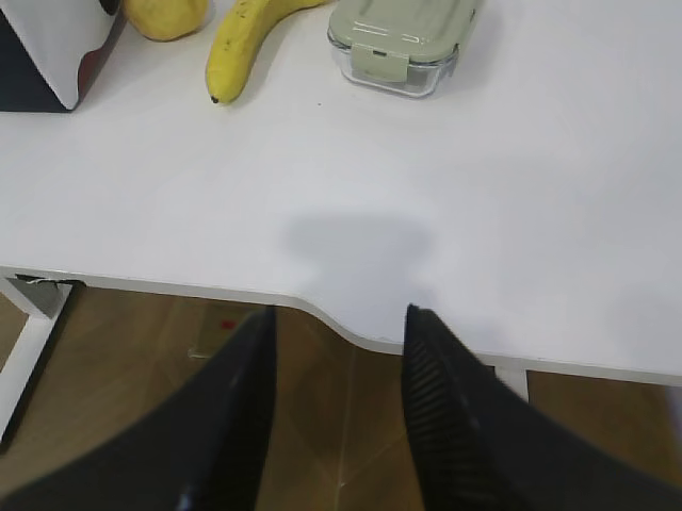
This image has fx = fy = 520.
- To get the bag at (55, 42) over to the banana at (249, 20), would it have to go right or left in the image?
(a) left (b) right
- (b) right
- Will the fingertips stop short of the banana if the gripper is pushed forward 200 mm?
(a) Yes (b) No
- (a) Yes
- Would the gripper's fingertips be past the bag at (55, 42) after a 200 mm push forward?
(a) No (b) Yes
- (a) No
